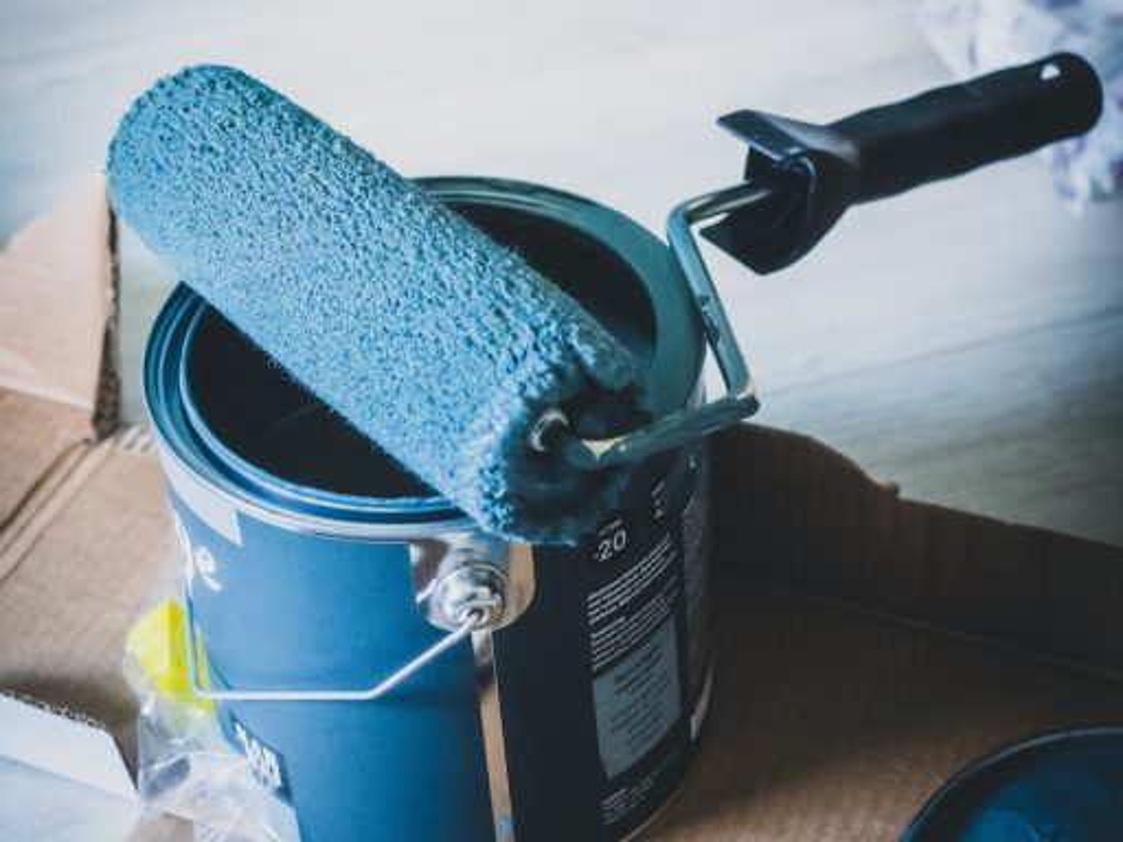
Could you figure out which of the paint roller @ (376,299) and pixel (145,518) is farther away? Pixel (145,518) is deeper.
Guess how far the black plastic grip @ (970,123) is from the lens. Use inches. The black plastic grip @ (970,123) sits about 31.1 in away.
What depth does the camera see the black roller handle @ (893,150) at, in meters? About 0.774 m.
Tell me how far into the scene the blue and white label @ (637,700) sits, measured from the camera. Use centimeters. That's 75.3 cm.
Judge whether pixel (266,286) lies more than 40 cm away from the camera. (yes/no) yes
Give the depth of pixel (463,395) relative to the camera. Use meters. Looks like 0.638 m.
